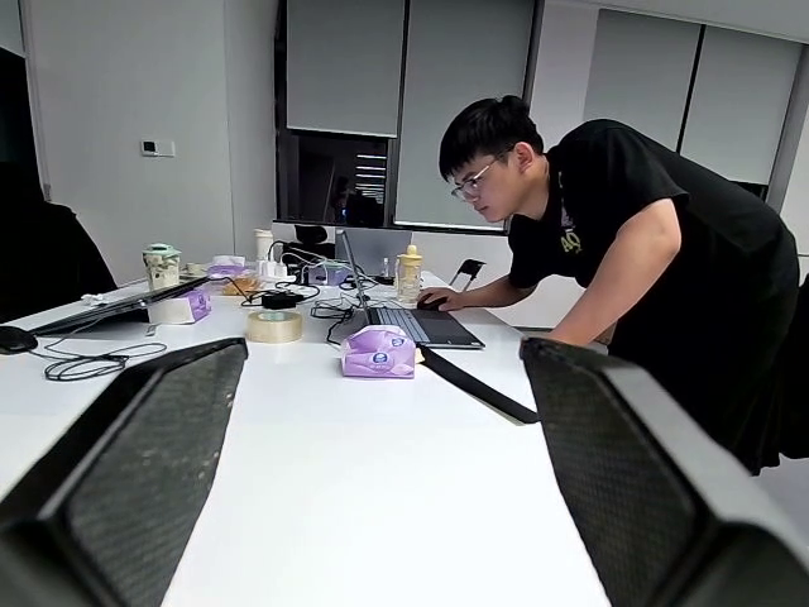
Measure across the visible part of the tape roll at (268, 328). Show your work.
Actual size: about 10.2 cm
Opposite edges: (248, 327), (301, 327)
Apparent size = 301 - 248 = 53 px
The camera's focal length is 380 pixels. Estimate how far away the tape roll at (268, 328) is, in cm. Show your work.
Distance from the camera = focal length * actual size / apparent size = 380 * 10.2 / 53 = 73.1 cm
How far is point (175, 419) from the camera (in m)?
0.071
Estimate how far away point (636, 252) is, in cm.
70.5
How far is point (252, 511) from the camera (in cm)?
32.9
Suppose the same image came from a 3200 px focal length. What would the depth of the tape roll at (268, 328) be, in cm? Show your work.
Distance from the camera = focal length * actual size / apparent size = 3200 * 10.2 / 53 = 615.8 cm
